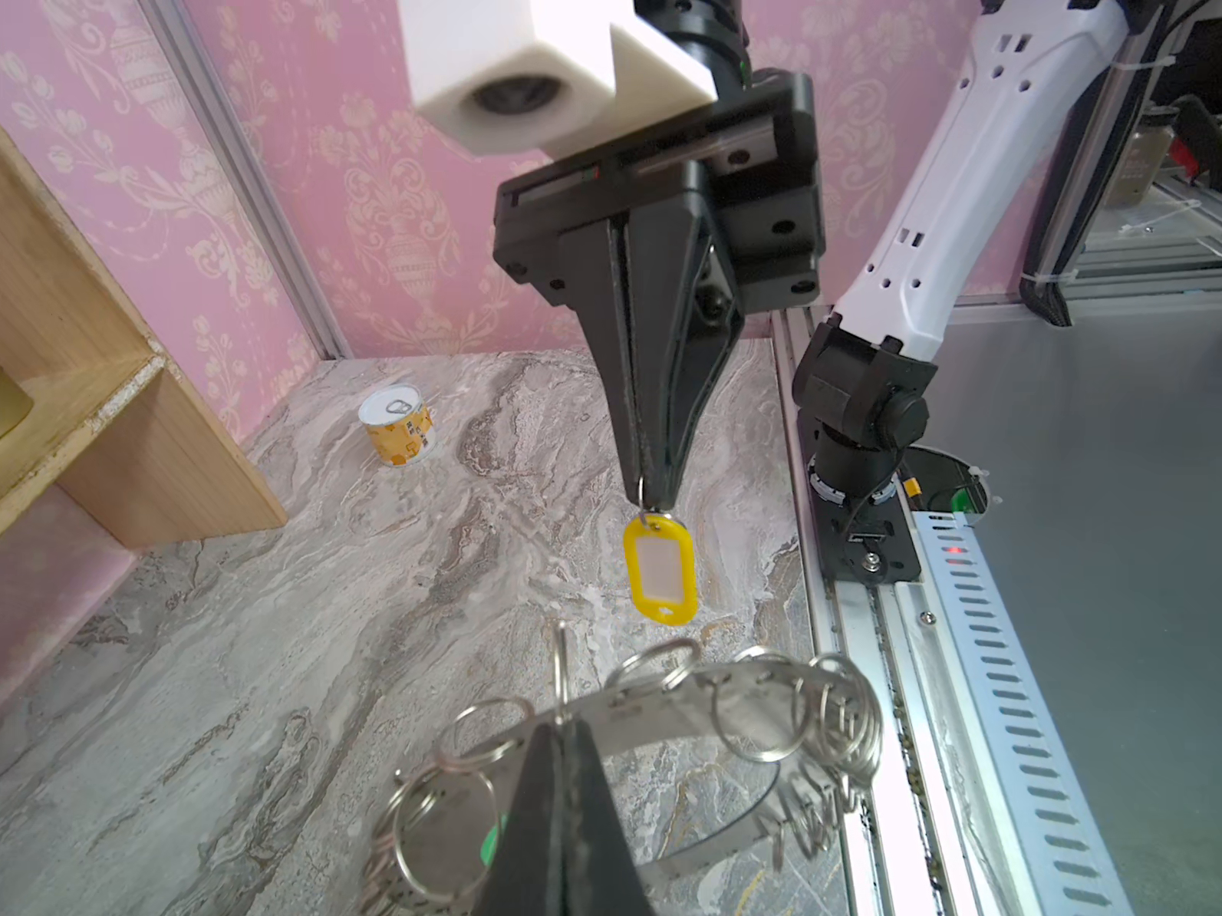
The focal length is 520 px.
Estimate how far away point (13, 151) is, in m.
0.357
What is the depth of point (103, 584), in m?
0.573
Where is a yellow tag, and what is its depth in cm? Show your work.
Location: (659, 545)
Edges: (630, 572), (694, 567)
Span in the image = sqrt((694 - 630)^2 + (572 - 567)^2) = 64 px
Real span ≈ 2.1 cm
Depth = focal length * real span / span in the image = 520 * 2.1 / 64 = 17.1 cm
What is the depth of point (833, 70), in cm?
54.7
